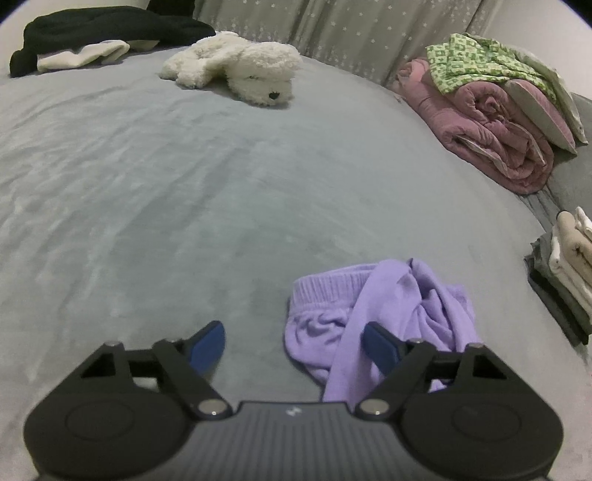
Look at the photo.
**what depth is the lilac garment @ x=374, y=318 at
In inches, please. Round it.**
6

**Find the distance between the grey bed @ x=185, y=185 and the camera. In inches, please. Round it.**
9

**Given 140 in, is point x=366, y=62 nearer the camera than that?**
Yes.

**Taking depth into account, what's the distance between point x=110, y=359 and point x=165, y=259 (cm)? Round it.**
11

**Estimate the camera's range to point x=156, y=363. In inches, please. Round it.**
3

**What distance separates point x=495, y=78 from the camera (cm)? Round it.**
57

